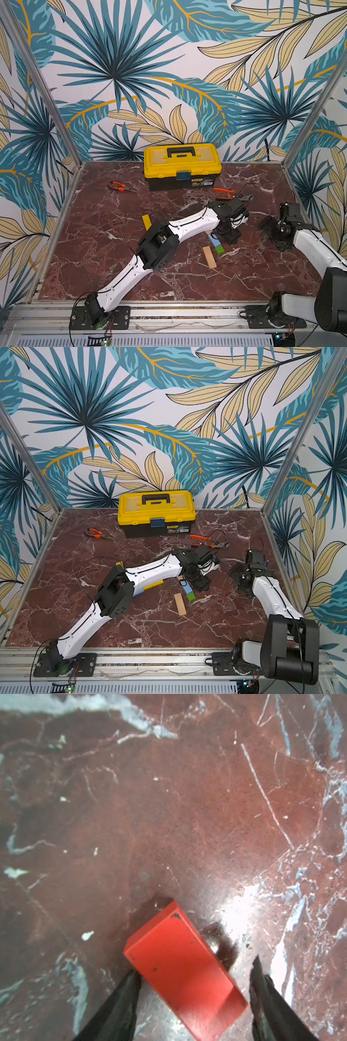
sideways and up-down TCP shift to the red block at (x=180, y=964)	Left: 6 mm, then up: 12 mm
